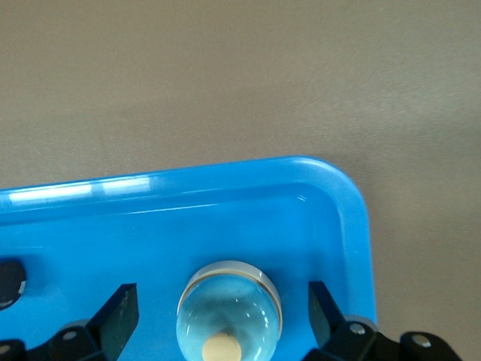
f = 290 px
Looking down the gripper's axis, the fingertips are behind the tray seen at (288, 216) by 1.9 centimeters.
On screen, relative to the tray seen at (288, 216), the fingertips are lower.
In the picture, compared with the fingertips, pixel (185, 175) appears higher.
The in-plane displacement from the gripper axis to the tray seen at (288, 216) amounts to 3.9 centimeters to the right and 3.7 centimeters up.
